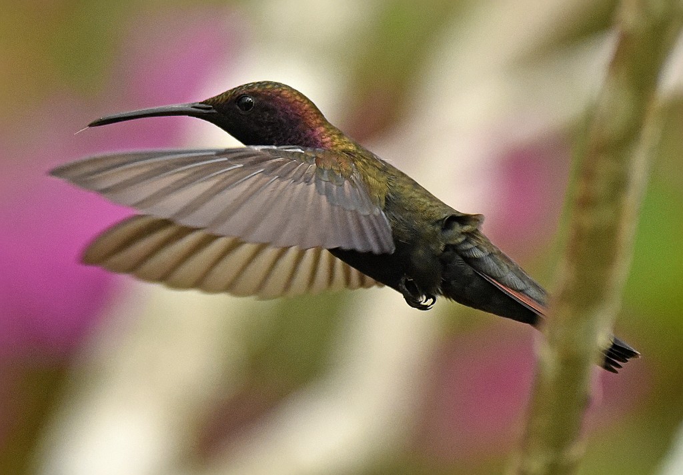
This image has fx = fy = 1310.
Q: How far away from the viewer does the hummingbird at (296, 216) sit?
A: ~24.1 cm
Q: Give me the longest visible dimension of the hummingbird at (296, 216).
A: ~12.1 cm
